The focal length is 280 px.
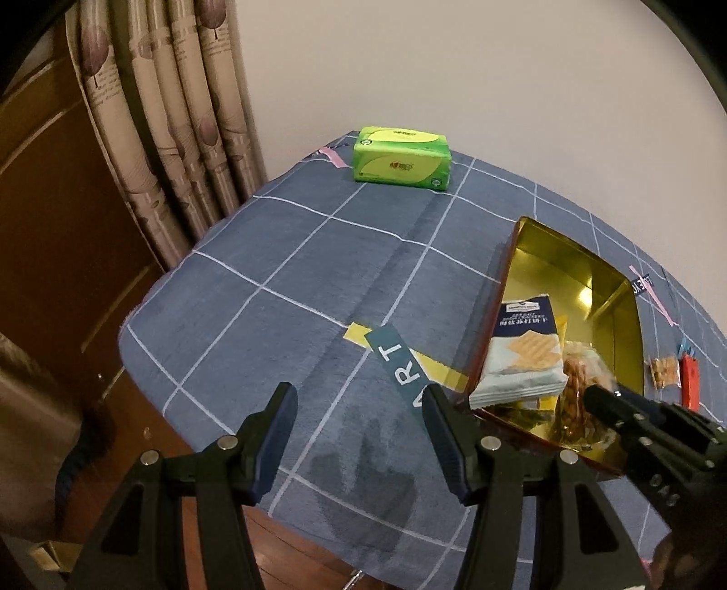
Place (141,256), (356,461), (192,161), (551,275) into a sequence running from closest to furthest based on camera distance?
(356,461), (551,275), (192,161), (141,256)

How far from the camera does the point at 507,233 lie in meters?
0.311

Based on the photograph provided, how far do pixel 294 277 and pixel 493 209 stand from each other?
0.929ft

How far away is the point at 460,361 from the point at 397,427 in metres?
0.076

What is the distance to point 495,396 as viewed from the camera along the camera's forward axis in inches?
5.74

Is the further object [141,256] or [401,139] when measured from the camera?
[141,256]

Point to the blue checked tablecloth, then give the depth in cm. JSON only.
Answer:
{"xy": [295, 272], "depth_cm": 27.1}

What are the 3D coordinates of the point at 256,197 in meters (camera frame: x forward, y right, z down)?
(0.352, -0.145, -0.163)

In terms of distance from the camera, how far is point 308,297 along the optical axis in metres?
0.253

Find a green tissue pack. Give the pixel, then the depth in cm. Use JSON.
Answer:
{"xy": [402, 156], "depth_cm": 32.2}

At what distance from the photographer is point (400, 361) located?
0.712 ft

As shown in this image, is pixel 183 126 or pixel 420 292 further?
pixel 183 126

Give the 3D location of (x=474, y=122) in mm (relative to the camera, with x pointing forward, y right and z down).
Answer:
(385, 209, -344)

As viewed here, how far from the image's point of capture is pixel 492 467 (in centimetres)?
6.2

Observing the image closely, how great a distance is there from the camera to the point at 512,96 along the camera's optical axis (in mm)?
310

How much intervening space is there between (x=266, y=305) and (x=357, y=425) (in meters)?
0.136

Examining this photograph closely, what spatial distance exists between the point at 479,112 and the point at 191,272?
1.698 feet

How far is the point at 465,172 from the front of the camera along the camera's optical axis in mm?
396

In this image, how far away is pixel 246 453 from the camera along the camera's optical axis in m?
0.068
